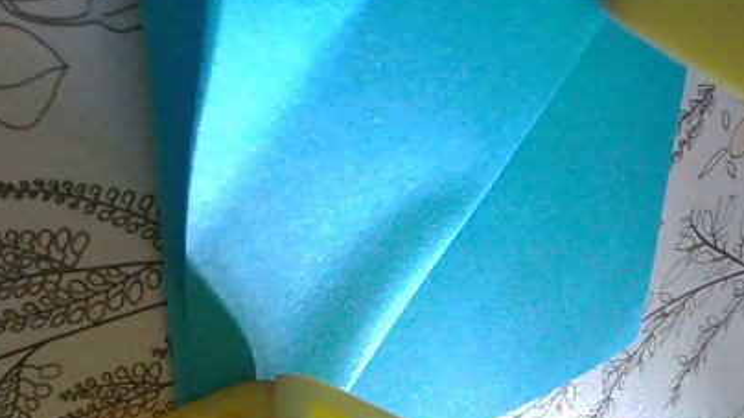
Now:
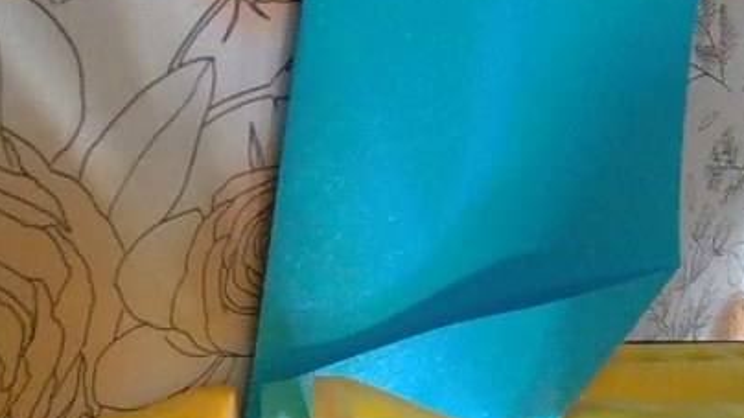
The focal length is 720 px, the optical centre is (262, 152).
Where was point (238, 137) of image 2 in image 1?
moved
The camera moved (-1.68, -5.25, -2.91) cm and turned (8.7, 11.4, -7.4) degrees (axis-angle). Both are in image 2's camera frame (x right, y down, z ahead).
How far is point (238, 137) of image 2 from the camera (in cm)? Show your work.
In image 1: it moved, so can't triangulate
Depth ≈ 8.3 cm
